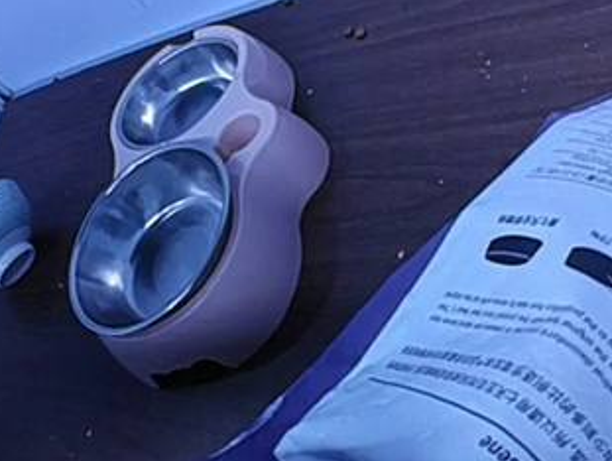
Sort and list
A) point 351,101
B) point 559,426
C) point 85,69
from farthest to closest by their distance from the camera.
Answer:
point 85,69
point 351,101
point 559,426

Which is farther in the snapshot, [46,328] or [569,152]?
[46,328]

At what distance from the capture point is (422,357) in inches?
5.35

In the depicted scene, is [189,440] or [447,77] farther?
[447,77]

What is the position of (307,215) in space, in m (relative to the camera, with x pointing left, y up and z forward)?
(-0.001, 0.010, 0.449)

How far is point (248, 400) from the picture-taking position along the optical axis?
1.298 feet

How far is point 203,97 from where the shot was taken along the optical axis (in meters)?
0.553

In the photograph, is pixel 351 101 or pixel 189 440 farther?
pixel 351 101

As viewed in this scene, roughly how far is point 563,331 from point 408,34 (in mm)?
405

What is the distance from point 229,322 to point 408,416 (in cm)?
28.4

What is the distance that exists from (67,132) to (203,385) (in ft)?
1.274

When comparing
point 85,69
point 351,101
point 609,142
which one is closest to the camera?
point 609,142

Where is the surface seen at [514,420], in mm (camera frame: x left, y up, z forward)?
(-39, -35, 116)

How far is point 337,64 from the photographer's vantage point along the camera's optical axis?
0.519 metres

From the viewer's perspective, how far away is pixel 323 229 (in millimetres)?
435

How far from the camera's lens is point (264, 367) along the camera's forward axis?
15.82 inches

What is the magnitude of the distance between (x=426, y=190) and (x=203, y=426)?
0.202 metres

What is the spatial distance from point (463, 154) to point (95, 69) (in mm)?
491

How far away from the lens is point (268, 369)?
40.0 centimetres

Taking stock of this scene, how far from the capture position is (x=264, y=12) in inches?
24.04

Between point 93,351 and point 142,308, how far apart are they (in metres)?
0.074

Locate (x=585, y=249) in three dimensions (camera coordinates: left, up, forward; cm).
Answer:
(-6.4, -0.4, 14.5)

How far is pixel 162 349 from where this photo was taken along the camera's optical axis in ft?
1.301
